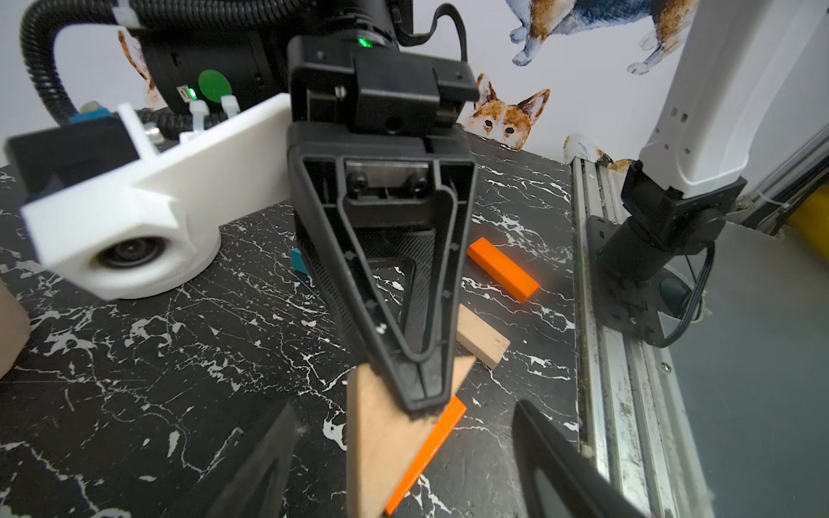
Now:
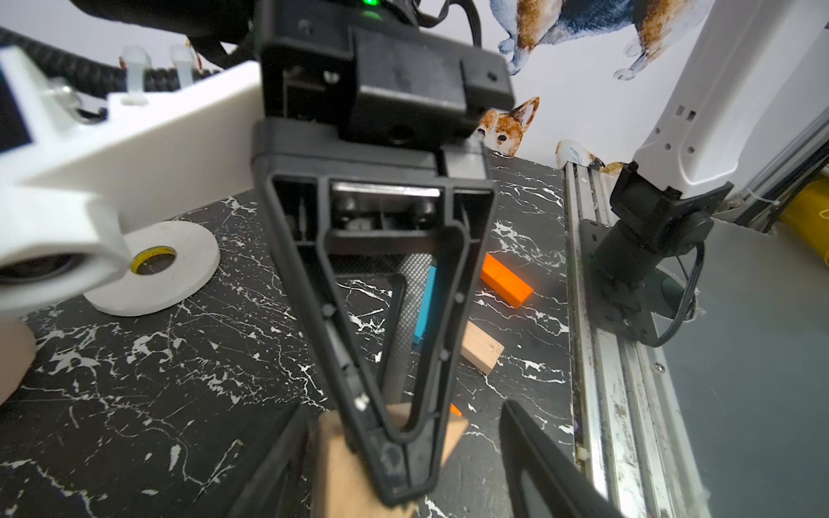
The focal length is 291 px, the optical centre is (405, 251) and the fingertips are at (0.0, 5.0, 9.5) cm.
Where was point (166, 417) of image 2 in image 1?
[165, 402]
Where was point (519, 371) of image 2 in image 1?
[524, 366]
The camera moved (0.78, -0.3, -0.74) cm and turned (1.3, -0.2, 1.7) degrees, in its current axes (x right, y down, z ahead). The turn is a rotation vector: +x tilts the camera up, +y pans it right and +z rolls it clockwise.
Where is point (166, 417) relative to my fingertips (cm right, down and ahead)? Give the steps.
Same point in image 1: (165, 402)
Lens distortion: small
Without the rotation = (165, 402) rotated by (-1.3, 0.2, -1.7) degrees = (168, 417)
Shift in x = 168 − 166 = 2 px, too small to triangulate
Estimated depth ≈ 22.8 cm
Right of the camera ≈ -18.8 cm
Down from the camera ≈ 12.2 cm
Offset = (right, down, depth) − fingertips = (-18.8, 12.2, 22.8) − (0.0, 5.0, 9.5) = (-18.8, 7.2, 13.3) cm
Between the fingers? no
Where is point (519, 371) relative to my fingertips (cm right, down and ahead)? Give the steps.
Same point in image 1: (524, 366)
Lens distortion: small
Without the rotation = (524, 366) rotated by (-1.3, 0.2, -1.7) degrees = (530, 370)
Shift in x = 530 − 519 = 11 px
Pixels from centre = 530 − 405 = 125 px
Depth = (focal length × move right − pixels from centre × move ahead) ÷ shift = (291 × 0.78 − 125 × (-0.74)) ÷ 11 = (226.98 − (-92.5)) ÷ 11 = 319.48 ÷ 11 = 29.0 cm
Right of the camera ≈ 11.4 cm
Down from the camera ≈ 11.2 cm
Offset = (right, down, depth) − fingertips = (11.4, 11.2, 29.0) − (0.0, 5.0, 9.5) = (11.4, 6.2, 19.5) cm
Between the fingers? no
